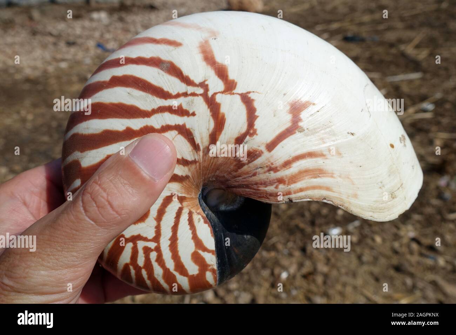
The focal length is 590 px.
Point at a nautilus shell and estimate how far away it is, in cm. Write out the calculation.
Location: (248, 112)
Edge pixels: (62, 162), (399, 123)
Apparent size = sqrt((399 - 62)^2 + (162 - 123)^2) = 339 px
True size ≈ 14.2 cm
Distance from the camera = focal length * true size / apparent size = 590 * 14.2 / 339 = 24.7 cm
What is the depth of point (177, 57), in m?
0.240
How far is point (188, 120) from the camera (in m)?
0.240
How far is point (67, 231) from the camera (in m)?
0.239
